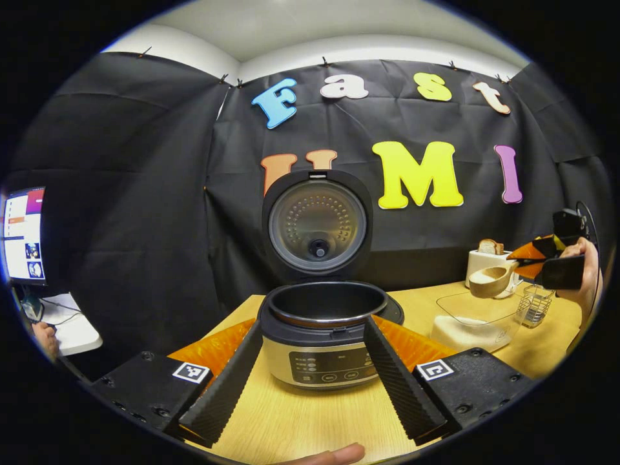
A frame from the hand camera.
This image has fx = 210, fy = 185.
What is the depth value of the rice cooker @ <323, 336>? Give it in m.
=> It's 0.205m away.
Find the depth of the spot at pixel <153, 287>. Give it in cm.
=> 57.7cm.
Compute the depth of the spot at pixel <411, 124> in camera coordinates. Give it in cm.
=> Maybe 61.7cm.
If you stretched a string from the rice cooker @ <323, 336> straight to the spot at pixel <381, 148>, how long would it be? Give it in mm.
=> About 702mm.
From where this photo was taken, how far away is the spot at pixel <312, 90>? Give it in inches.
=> 28.8in from the camera.
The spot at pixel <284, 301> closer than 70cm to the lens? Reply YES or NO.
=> YES
